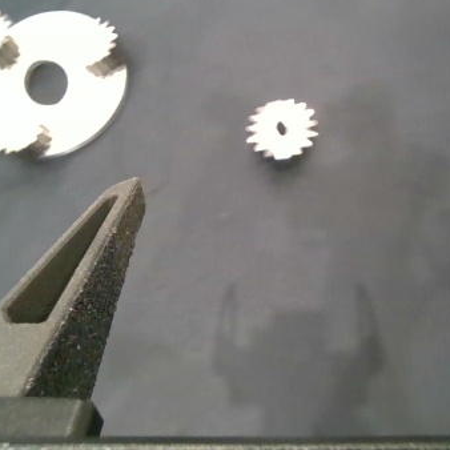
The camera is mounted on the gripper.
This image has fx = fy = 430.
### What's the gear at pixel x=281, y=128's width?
51 mm wide.

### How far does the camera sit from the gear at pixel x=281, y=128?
The depth is 361 mm.

